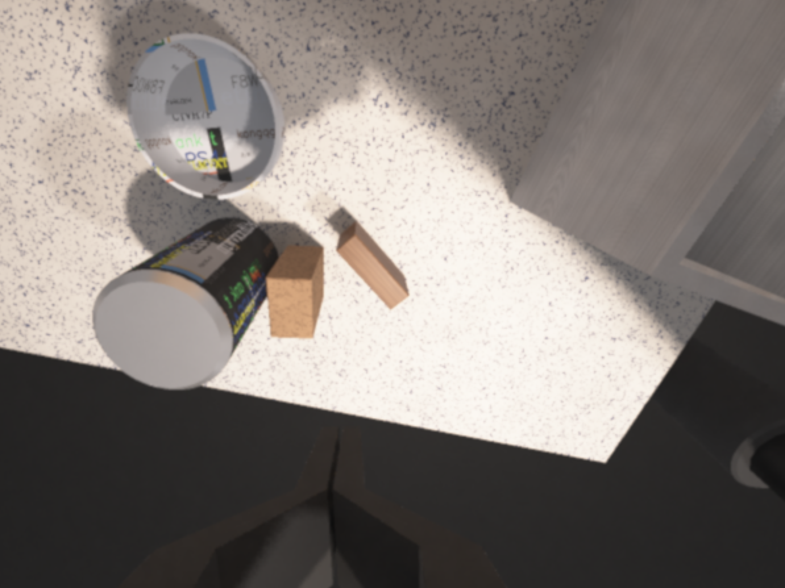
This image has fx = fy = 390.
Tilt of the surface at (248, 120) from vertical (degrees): 90
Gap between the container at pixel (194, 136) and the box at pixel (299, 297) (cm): 4.6
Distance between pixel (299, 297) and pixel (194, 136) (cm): 13.1
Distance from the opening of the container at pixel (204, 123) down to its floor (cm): 3.2
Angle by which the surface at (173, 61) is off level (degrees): 81
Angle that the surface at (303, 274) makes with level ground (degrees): 88
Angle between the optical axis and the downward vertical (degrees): 23
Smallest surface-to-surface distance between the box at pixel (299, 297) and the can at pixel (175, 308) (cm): 0.6
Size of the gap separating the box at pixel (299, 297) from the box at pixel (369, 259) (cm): 1.5
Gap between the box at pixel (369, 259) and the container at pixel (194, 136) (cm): 6.1
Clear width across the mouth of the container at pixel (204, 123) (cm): 8.1
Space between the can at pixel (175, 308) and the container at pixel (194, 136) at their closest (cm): 1.8
